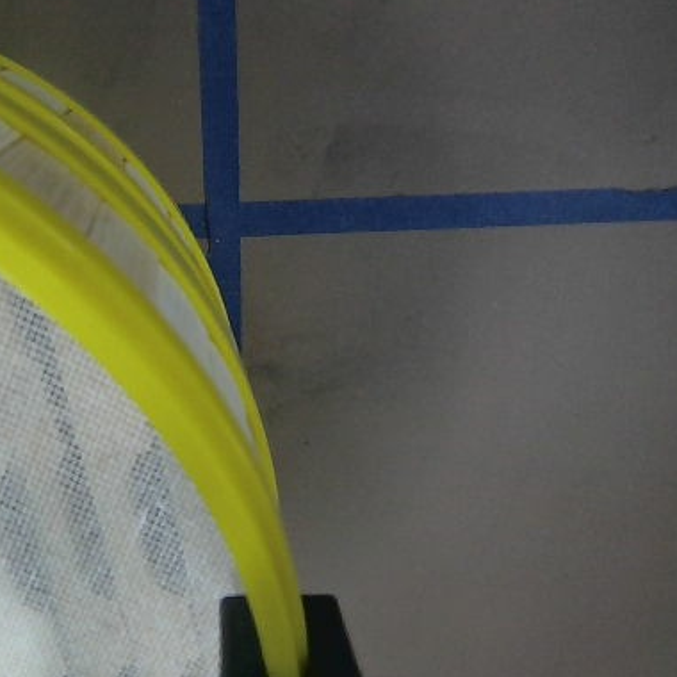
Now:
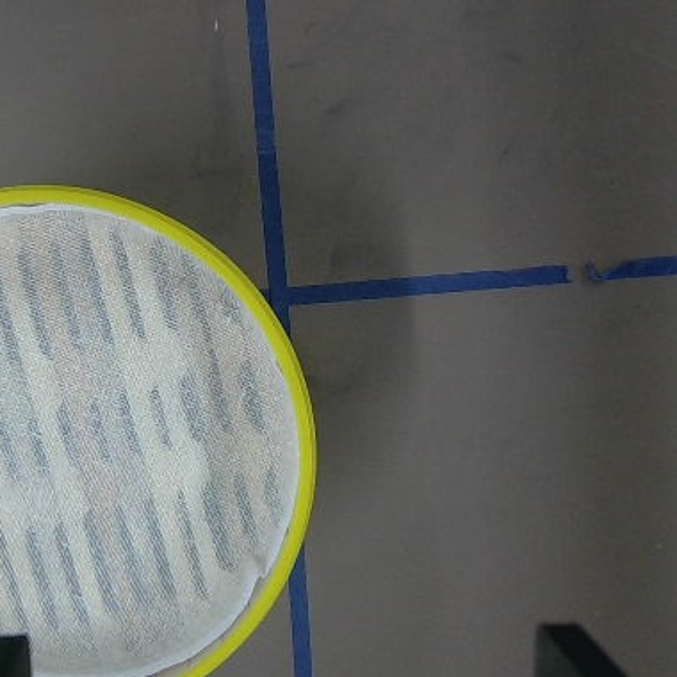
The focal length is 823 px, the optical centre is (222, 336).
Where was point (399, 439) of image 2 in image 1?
[414, 466]
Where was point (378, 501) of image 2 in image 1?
[367, 559]
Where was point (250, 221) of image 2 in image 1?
[173, 66]
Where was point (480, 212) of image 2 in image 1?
[613, 77]
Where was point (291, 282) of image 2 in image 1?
[247, 193]
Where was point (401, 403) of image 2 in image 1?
[424, 410]
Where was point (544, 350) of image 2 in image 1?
[675, 330]
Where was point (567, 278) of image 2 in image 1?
out of view
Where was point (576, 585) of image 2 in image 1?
[648, 672]
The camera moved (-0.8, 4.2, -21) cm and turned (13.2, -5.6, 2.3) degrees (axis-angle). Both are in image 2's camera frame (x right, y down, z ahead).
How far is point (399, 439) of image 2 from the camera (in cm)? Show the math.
Match in image 1: (414, 466)
Lens distortion: small
Without the rotation = (414, 466) rotated by (-13.2, 5.6, -2.3) degrees = (527, 668)
Parallax in y = 668 - 439 = 229 px
Pixels from centre = 668 - 336 = 332 px
Depth = (focal length * move down - pixels from centre * move ahead) / parallax = (823 * 4.2 - 332 * (-21)) / 229 = (3456.6 - (-6972)) / 229 = 10428.6 / 229 = 45.5 cm
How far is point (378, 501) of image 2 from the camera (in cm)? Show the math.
Match in image 1: (367, 559)
Lens distortion: small
Without the rotation = (367, 559) rotated by (-13.2, 5.6, -2.3) degrees = (485, 780)
Parallax in y = 780 - 501 = 279 px
Pixels from centre = 780 - 336 = 444 px
Depth = (focal length * move down - pixels from centre * move ahead) / parallax = (823 * 4.2 - 444 * (-21)) / 279 = (3456.6 - (-9324)) / 279 = 12780.6 / 279 = 45.8 cm
